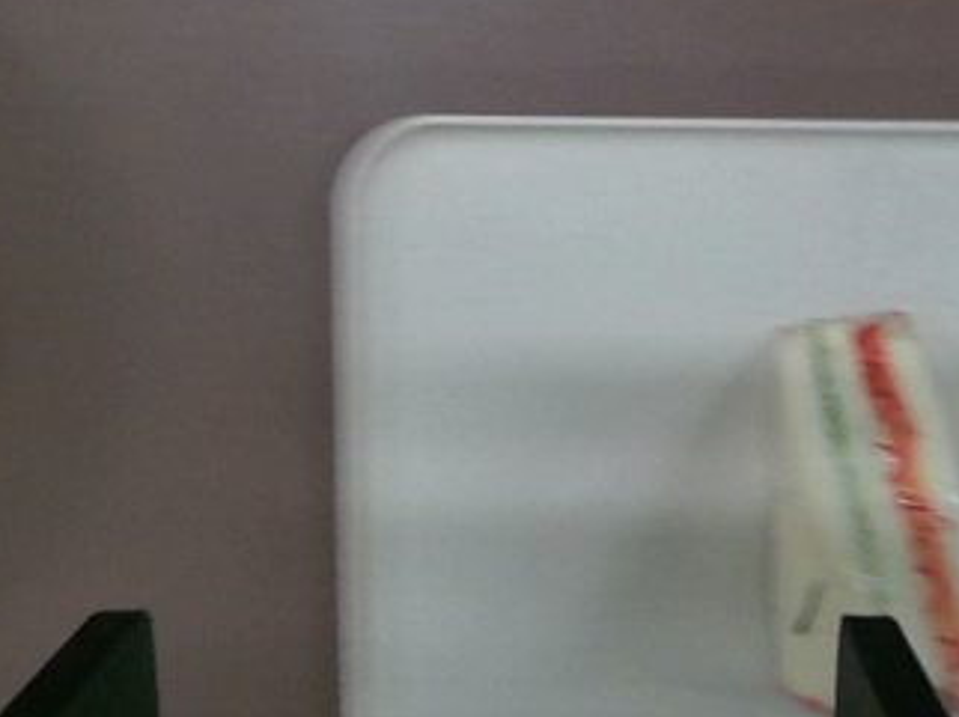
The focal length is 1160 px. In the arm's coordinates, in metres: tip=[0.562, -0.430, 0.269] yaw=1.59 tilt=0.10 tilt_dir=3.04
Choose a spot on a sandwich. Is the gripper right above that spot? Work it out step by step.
Sandwich: pixel (883, 516)
Spot straight below the gripper: (547, 353)
Offset right in the picture ≈ 0.113 m
Offset up in the picture ≈ -0.050 m
Picture right, in the arm's axes = (cos(yaw), sin(yaw)) = (cos(1.59), sin(1.59)) = (-0.019, 1.000)
Picture up, in the arm's axes = (-sin(yaw), cos(yaw)) = (-1.000, -0.019)
Move = offset right × picture right + offset up × picture up = 0.113 × (-0.019, 1.000) + (-0.050) × (-1.000, -0.019) = (0.048, 0.114) m
Target = tip + move = (0.562, -0.430) + (0.048, 0.114) = (0.610, -0.316) m
Distance to move = √(0.048² + 0.114²) = 0.124 m
Lined up (within 0.02 m)? 0.124 ≥ 0.02, so no
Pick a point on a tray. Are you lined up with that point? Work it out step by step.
Tray: pixel (528, 426)
Spot straight below the gripper: (547, 353)
Offset right in the picture ≈ -0.008 m
Offset up in the picture ≈ -0.027 m
Picture right, in the arm's axes = (cos(yaw), sin(yaw)) = (cos(1.59), sin(1.59)) = (-0.019, 1.000)
Picture up, in the arm's axes = (-sin(yaw), cos(yaw)) = (-1.000, -0.019)
Move = offset right × picture right + offset up × picture up = -0.008 × (-0.019, 1.000) + (-0.027) × (-1.000, -0.019) = (0.027, -0.007) m
Target = tip + move = (0.562, -0.430) + (0.027, -0.007) = (0.589, -0.437) m
Distance to move = √(0.027² + (-0.007)²) = 0.028 m
Lined up (within 0.02 m)? 0.028 ≥ 0.02, so no
